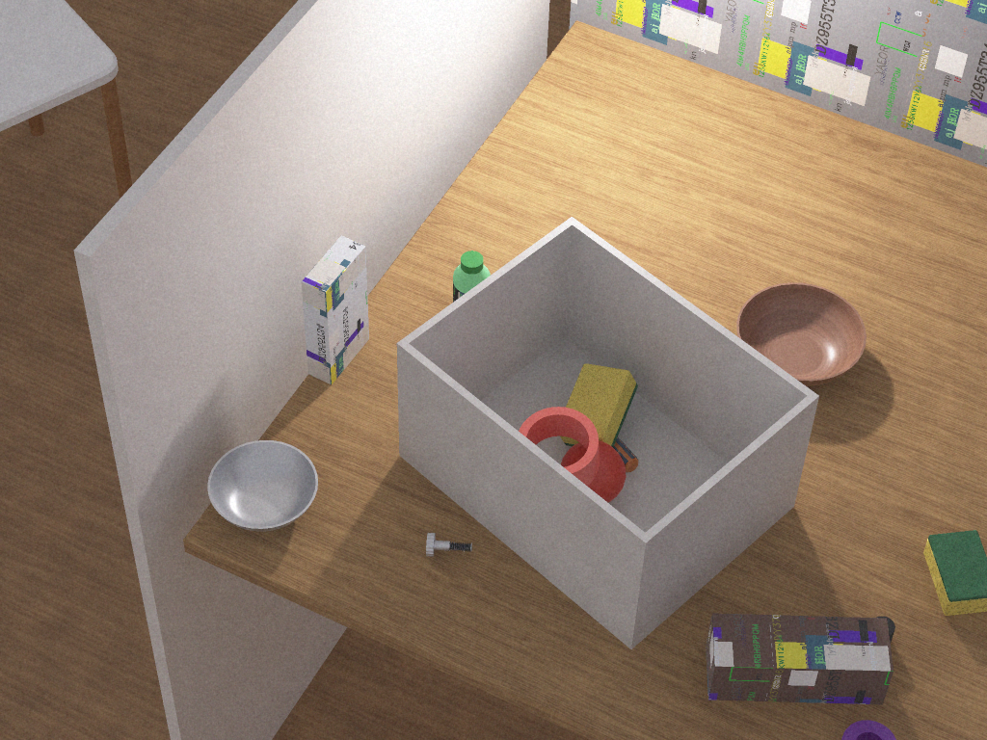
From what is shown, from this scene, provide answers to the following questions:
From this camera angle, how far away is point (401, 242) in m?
2.998

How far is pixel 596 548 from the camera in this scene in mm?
2372

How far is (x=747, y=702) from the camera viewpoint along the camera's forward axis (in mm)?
2406

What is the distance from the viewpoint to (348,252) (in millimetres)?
2598

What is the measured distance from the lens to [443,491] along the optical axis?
8.489ft

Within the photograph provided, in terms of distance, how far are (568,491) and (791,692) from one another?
35.2cm

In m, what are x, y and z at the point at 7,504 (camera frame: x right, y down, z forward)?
(-0.845, 0.234, 3.601)

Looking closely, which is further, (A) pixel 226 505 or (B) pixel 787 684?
(A) pixel 226 505

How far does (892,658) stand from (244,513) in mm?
801

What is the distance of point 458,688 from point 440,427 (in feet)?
3.282

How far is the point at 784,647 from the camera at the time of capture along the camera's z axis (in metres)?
2.366

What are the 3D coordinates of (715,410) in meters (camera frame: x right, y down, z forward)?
(0.277, 0.051, 2.579)

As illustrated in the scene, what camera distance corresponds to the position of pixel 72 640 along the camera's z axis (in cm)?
342.8

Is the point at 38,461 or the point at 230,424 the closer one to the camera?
the point at 230,424

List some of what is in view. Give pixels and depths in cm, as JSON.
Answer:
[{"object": "bolt", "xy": [443, 545], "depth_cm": 251.5}, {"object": "sponge", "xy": [602, 400], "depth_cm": 260.0}]

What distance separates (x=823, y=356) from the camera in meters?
2.738

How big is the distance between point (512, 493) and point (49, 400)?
154.1 cm

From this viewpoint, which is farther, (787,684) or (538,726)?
(538,726)
